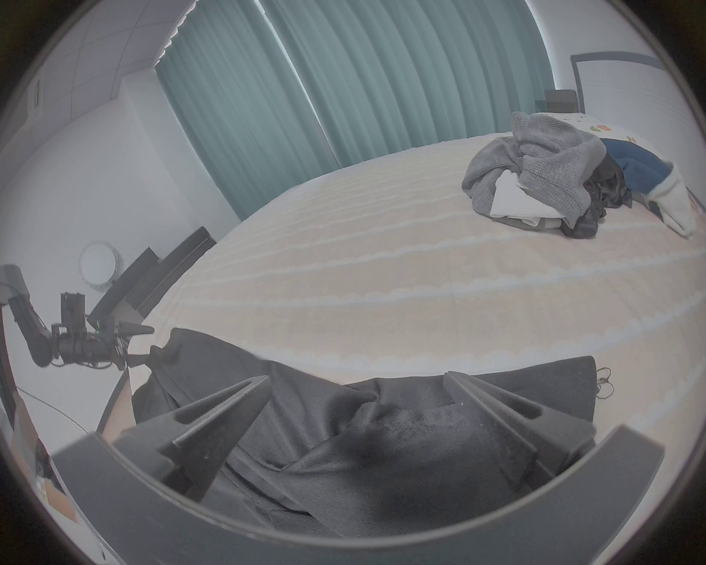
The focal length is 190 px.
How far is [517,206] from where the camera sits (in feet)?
0.591

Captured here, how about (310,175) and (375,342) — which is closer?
(375,342)

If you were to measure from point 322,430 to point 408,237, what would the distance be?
250 mm

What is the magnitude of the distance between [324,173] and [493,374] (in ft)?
5.536

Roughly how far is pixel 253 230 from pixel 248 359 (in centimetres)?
66.1

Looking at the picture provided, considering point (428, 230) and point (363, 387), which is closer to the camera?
point (363, 387)

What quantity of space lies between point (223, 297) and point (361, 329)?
1.168 ft

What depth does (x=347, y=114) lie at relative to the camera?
105.8 cm

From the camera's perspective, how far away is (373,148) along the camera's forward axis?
1.188 m

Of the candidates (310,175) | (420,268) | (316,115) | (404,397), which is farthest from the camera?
(310,175)

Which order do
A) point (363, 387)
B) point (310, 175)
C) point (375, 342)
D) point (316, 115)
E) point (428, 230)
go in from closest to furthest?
point (363, 387), point (375, 342), point (428, 230), point (316, 115), point (310, 175)

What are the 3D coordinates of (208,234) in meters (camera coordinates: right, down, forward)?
(-1.650, -0.551, 1.831)

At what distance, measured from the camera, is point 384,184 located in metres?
0.515

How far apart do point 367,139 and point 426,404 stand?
1.515 m

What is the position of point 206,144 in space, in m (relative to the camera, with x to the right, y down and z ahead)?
(-1.593, -1.509, 1.468)

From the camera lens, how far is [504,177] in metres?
0.204

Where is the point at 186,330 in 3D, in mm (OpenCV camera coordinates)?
(-336, 98, 306)

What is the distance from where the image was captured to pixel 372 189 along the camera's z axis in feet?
1.695

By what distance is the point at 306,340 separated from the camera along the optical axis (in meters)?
0.200

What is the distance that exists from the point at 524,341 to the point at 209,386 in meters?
0.330

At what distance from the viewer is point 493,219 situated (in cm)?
22.2

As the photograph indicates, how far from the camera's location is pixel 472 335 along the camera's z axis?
136 mm

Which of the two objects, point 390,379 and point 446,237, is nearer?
point 390,379
